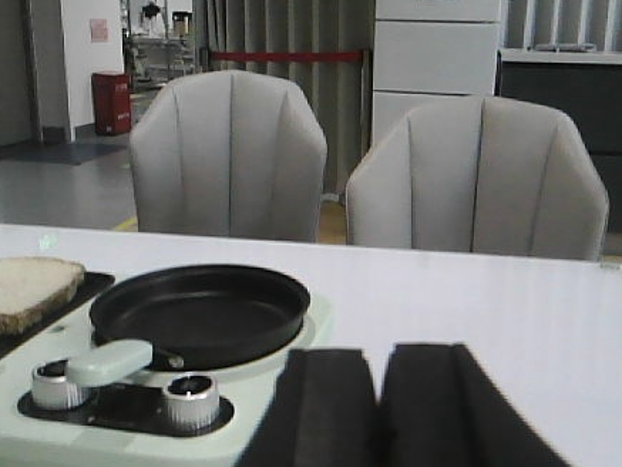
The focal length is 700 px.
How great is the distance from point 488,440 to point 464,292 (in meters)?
0.718

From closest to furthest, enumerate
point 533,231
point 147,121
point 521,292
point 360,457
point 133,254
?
1. point 360,457
2. point 521,292
3. point 133,254
4. point 533,231
5. point 147,121

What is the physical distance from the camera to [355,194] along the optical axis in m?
1.299

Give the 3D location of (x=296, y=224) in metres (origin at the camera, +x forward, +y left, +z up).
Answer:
(1.806, 0.036, 0.024)

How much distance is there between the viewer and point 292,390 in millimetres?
104

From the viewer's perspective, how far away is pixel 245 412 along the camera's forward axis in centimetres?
43.2

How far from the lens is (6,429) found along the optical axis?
0.422 metres

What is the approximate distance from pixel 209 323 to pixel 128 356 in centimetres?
14.4

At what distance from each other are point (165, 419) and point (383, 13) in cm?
303.2

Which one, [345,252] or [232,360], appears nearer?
[232,360]

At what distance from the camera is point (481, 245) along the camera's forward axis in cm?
134.5

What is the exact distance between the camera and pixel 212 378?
43.2 centimetres

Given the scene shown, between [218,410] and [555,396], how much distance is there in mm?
294

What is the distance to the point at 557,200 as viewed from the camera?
1241mm

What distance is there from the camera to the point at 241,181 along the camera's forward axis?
1.862 meters

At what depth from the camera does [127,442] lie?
1.333ft

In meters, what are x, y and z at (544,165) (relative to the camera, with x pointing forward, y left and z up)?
(1.275, -0.434, 0.126)

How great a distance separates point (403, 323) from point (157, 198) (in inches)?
46.74

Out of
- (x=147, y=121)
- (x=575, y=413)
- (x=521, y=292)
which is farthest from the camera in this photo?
(x=147, y=121)

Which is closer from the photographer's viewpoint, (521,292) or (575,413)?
(575,413)

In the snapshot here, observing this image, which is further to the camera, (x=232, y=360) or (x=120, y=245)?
(x=120, y=245)

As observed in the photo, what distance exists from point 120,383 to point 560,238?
0.959 meters

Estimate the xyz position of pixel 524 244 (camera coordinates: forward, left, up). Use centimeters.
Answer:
(129.5, -40.1, -2.0)
